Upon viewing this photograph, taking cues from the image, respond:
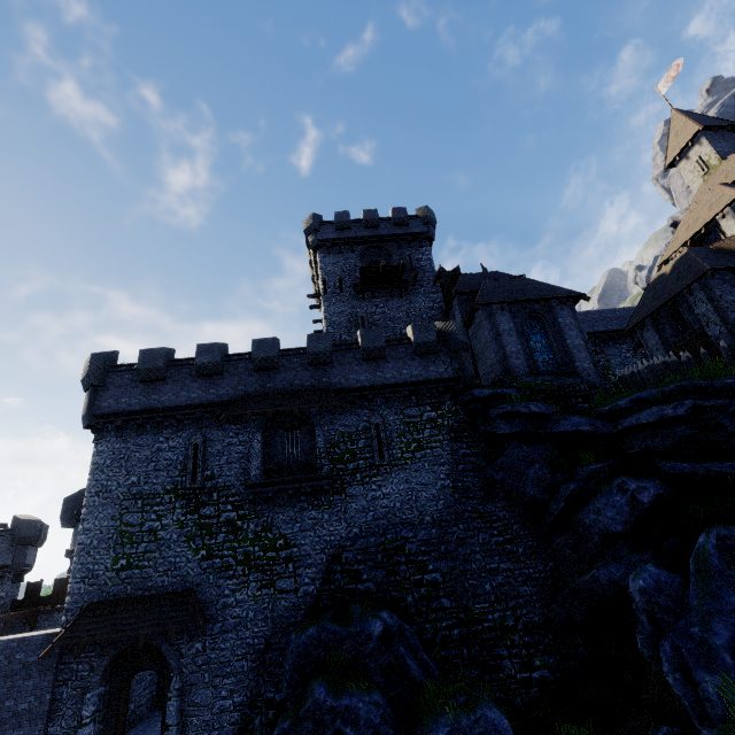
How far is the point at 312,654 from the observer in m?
13.5

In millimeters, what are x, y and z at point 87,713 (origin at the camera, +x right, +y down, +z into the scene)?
(-10796, 13367, 14188)

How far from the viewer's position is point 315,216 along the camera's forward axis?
32.1 meters

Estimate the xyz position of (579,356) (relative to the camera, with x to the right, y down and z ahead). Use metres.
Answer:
(12.33, -0.64, 21.39)

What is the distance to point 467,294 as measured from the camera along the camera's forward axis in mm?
26750

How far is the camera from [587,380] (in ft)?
68.0

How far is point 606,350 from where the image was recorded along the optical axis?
3625 centimetres

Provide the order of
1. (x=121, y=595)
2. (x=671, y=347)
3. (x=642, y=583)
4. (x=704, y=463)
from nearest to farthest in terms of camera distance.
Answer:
(x=642, y=583) → (x=704, y=463) → (x=121, y=595) → (x=671, y=347)

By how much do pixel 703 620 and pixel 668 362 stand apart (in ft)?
44.7

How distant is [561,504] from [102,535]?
20919mm

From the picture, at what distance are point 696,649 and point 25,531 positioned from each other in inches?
1585

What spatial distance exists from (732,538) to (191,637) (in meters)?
19.9

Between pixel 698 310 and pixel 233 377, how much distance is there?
26.8 m

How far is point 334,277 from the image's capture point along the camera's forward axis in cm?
3045

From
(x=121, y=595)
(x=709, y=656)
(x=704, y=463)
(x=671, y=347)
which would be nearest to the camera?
(x=709, y=656)

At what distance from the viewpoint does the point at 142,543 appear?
1689 cm

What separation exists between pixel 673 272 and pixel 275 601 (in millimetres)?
29759

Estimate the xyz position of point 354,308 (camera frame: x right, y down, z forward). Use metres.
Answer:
(-1.05, -4.71, 29.25)

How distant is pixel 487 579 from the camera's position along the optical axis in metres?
16.2

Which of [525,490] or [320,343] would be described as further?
[320,343]

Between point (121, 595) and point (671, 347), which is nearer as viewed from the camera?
point (121, 595)

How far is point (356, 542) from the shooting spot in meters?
17.0

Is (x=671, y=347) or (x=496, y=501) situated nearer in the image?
(x=496, y=501)
